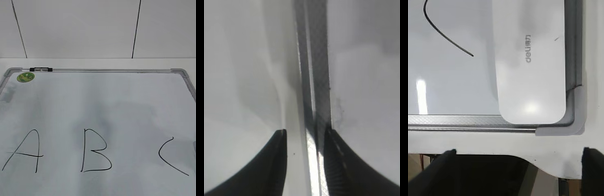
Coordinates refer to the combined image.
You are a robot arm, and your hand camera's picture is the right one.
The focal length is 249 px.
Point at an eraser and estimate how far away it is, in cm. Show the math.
Position in the image: (530, 66)
Edges: (495, 62), (565, 61)
Size in pixels = sqrt((565 - 495)**2 + (62 - 61)**2) = 70 px
True size ~ 5.8 cm
Distance = focal length * true size / size in pixels = 249 * 5.8 / 70 = 20.6 cm
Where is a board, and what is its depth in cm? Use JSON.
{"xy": [474, 86], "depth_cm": 25.3}
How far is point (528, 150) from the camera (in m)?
0.265
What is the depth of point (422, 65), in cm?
26.0
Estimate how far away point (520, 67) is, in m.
0.209
